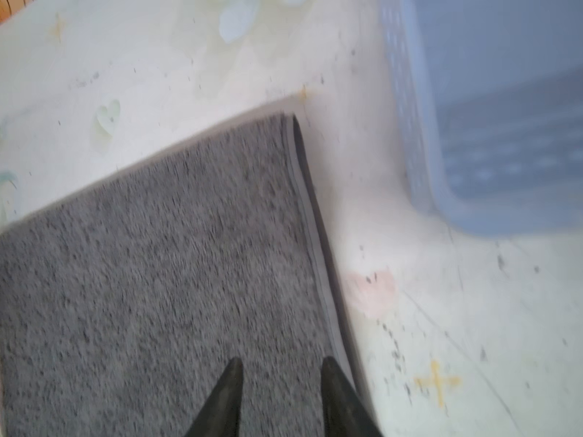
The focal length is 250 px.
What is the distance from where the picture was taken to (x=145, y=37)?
0.244m

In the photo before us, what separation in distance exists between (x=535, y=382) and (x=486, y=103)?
0.157m

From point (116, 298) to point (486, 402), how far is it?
299 millimetres

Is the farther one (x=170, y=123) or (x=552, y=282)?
(x=170, y=123)

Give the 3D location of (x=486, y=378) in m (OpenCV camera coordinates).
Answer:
(0.120, 0.093, 0.152)

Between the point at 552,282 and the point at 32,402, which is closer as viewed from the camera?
the point at 552,282

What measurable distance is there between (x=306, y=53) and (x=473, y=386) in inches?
9.61

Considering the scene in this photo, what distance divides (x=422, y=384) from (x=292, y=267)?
111mm

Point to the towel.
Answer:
(150, 283)

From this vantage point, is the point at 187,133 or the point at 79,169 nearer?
the point at 187,133

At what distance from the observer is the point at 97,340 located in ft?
0.749

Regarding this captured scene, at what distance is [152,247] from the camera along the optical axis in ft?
0.701

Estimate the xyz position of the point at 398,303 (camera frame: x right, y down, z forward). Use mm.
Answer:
(72, 55, 168)

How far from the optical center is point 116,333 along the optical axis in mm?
222

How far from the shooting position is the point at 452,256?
6.33 inches

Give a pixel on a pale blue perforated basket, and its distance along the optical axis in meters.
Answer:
(525, 152), 0.152 meters

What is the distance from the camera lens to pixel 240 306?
7.32 inches

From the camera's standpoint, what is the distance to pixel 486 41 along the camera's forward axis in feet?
0.527

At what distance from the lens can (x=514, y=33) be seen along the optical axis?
15.8 centimetres
